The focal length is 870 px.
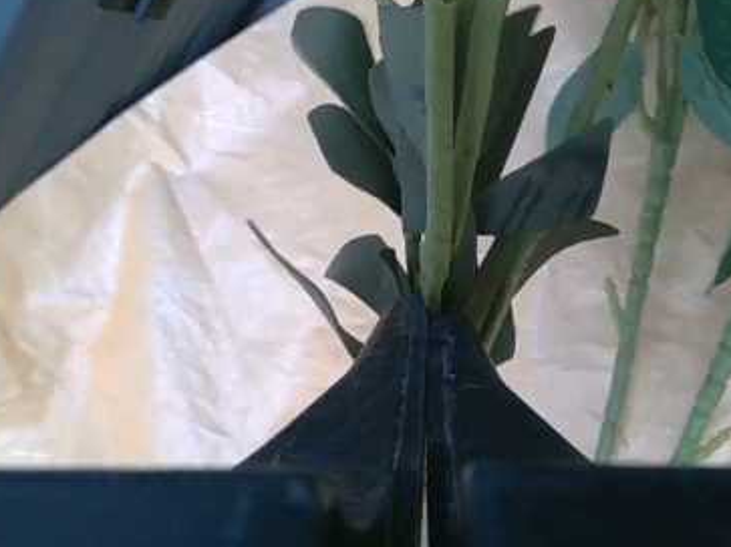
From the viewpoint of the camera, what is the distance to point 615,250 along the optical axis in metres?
0.239

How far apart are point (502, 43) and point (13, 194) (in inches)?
8.28

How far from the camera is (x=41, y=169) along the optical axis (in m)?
0.296

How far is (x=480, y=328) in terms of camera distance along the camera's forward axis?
0.470ft

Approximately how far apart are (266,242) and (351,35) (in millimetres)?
154

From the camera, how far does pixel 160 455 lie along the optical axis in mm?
319

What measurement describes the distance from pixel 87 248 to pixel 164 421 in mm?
66

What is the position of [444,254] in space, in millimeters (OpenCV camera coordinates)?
(13, -3, 139)

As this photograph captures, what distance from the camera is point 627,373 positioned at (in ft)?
0.779

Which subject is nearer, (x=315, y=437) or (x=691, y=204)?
(x=315, y=437)

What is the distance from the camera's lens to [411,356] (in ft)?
0.384

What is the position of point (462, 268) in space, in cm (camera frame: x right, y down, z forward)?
(1.6, -0.1, 14.1)

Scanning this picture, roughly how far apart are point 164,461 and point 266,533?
11.70 inches

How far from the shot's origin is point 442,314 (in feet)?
0.456

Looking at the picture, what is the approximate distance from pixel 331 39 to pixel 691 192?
0.384ft

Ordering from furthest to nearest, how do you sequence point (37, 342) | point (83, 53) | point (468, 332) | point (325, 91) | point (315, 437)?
point (37, 342)
point (325, 91)
point (83, 53)
point (468, 332)
point (315, 437)

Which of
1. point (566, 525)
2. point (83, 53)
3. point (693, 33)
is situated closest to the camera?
point (566, 525)

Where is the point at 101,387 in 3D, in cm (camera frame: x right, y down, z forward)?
(-9.4, 4.0, 32.5)

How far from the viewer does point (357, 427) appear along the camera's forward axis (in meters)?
0.092

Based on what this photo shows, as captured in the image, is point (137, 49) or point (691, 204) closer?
point (691, 204)

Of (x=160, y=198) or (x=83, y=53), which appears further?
(x=160, y=198)

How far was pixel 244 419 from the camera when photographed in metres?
0.308

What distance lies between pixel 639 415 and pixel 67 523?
22.2 cm
